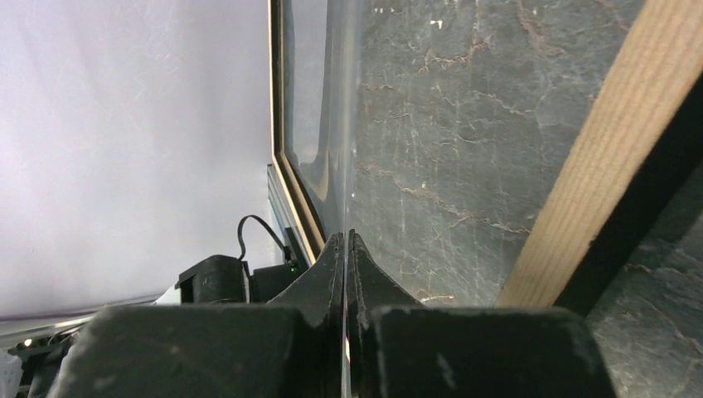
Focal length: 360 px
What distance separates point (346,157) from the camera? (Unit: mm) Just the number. 287
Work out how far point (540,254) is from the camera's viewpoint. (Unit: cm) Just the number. 9.5
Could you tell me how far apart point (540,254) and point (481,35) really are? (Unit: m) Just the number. 0.085
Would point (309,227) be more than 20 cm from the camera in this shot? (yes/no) Yes
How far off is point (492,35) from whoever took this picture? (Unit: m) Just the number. 0.127
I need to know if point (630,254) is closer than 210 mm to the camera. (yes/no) Yes
